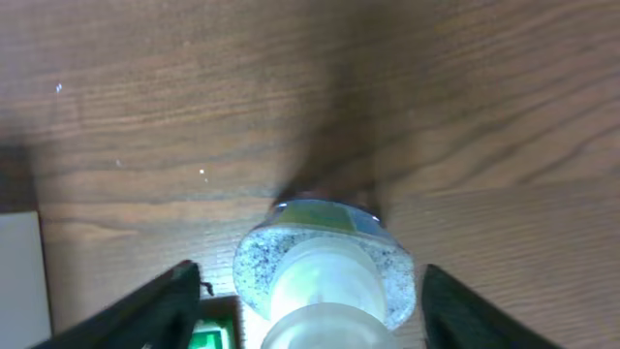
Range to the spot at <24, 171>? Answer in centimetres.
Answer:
Around 23.9 cm.
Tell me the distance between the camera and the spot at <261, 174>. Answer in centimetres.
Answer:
23.2 cm from the camera.
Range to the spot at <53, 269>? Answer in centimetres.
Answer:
It's 24.2 cm away.
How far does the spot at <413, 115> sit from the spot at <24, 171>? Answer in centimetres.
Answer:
~29.6 cm
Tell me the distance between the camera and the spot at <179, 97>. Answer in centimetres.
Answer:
23.2 cm or so.
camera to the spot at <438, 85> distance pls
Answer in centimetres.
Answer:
Somewhere near 22.4 cm.
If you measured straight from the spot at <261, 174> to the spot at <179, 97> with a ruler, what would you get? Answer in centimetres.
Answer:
roughly 8.3 cm
